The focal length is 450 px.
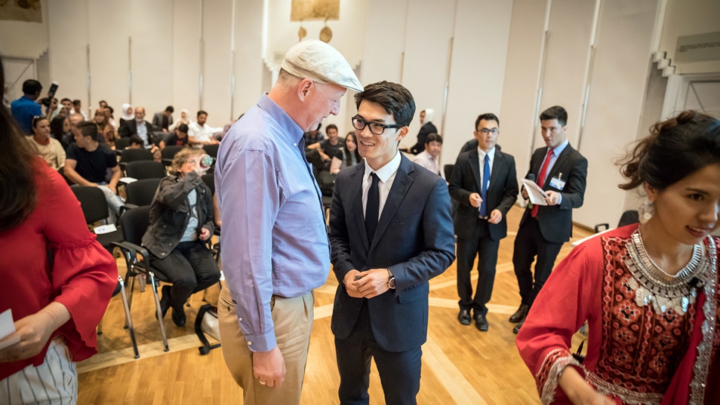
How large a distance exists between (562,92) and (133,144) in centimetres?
811

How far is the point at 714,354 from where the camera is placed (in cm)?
119

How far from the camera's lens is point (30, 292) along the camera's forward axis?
4.02 ft

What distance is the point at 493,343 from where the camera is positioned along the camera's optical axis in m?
3.74

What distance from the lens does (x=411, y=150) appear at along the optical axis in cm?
750

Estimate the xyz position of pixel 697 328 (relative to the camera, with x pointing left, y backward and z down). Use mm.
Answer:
(-881, -1173, 329)

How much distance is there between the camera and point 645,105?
6922 mm

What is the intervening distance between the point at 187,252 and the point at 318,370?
1482 mm

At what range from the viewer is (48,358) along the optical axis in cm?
128

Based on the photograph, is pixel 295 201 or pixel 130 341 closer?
pixel 295 201

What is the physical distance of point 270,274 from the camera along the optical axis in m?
1.40

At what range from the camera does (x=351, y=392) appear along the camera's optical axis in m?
2.09

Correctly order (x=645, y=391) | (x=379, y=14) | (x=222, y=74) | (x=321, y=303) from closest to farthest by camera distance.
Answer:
(x=645, y=391), (x=321, y=303), (x=379, y=14), (x=222, y=74)

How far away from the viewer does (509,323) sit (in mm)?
4137

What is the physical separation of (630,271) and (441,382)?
2.17 meters

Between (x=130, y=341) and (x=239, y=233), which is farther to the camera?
(x=130, y=341)

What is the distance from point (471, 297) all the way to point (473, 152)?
1310 mm

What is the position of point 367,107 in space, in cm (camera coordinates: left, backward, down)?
(-3, -188, -40)

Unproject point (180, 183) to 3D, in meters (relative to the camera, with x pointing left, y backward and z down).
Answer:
(1.42, -3.55, -0.15)

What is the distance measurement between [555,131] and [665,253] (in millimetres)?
2489

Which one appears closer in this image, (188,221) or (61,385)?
(61,385)

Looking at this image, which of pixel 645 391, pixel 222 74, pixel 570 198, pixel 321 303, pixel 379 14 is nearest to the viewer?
pixel 645 391

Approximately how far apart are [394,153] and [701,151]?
43.6 inches
